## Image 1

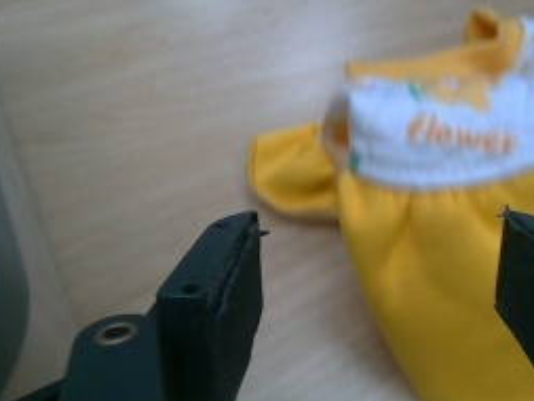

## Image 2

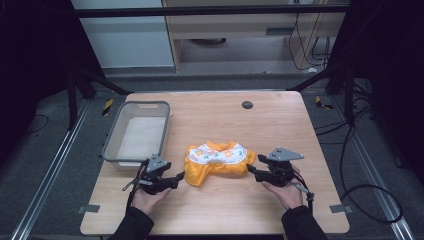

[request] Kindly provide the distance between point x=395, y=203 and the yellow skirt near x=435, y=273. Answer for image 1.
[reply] Around 2.4 cm.
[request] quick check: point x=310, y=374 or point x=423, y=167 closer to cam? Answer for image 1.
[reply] Point x=423, y=167.
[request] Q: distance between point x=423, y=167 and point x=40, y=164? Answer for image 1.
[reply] Around 17.2 cm.
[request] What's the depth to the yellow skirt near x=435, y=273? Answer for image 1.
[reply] Around 12.9 cm.
